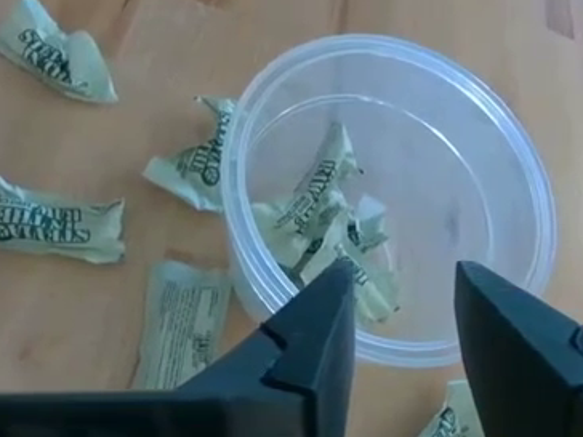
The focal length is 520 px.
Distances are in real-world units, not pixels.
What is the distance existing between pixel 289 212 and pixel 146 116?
8.9cm

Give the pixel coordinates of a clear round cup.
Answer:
(394, 196)

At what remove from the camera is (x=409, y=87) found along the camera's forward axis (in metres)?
0.18

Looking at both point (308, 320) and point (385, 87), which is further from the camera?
point (385, 87)

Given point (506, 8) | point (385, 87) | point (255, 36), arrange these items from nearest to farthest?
point (385, 87), point (255, 36), point (506, 8)

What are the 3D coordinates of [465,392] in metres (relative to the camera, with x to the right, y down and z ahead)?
(0.073, 0.073, 0.212)

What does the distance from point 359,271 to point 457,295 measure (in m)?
0.11

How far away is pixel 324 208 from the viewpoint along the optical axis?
0.634 ft

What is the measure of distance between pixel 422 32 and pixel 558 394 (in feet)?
0.90

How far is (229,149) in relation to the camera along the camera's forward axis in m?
0.14

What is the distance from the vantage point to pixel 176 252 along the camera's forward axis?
0.21 metres

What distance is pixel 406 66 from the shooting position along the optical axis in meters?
0.17

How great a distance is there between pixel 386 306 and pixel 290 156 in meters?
0.08

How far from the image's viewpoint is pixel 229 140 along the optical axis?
0.475 ft

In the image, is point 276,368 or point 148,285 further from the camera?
point 148,285

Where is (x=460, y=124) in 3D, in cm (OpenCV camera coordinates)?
(6.2, -3.5, 18.3)

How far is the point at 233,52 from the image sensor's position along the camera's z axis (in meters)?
0.26

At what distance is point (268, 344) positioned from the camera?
7.2cm
